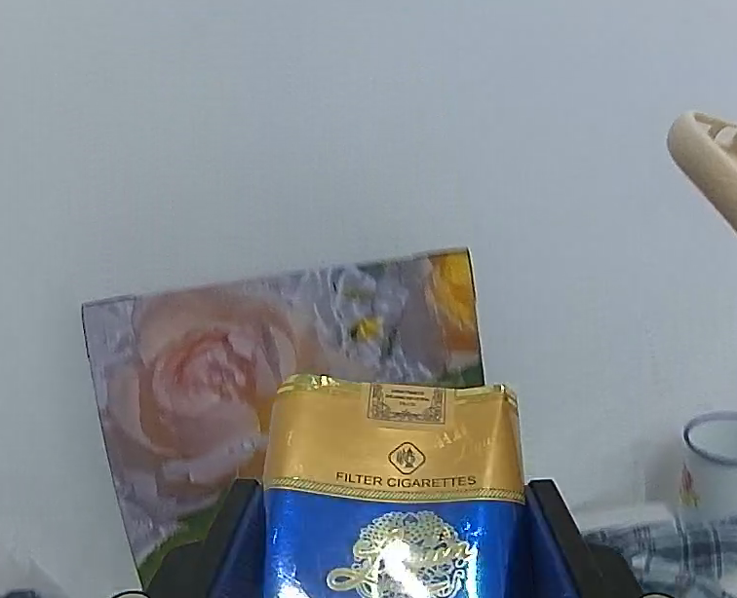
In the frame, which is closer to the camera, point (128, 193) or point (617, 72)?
point (128, 193)

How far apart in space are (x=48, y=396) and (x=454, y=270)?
33.4 cm

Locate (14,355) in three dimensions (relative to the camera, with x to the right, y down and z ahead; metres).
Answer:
(-0.275, 0.040, 0.405)

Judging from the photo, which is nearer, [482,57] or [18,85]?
[18,85]

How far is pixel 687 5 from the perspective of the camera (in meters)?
0.497

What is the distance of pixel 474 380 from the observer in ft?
1.494

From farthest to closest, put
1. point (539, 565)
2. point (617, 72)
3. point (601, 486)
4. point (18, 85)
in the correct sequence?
point (601, 486)
point (617, 72)
point (18, 85)
point (539, 565)

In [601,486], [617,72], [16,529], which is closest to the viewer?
[16,529]

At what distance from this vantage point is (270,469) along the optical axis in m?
0.111

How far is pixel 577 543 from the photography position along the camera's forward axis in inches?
3.56

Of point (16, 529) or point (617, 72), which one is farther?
point (617, 72)

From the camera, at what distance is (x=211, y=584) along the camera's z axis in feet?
0.264

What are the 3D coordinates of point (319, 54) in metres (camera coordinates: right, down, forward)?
(-0.038, -0.185, 0.424)

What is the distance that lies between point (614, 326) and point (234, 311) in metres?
0.353

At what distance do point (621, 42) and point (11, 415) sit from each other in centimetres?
61.8

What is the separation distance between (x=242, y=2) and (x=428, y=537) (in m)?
0.414

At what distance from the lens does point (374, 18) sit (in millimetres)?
429

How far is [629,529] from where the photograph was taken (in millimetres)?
480

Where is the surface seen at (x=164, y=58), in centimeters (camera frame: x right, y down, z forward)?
(-15.0, -17.7, 39.6)

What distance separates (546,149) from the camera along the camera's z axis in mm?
487

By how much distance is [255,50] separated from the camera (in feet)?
1.354

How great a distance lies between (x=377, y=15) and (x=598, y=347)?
1.177 feet

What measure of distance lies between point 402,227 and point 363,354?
0.105 m
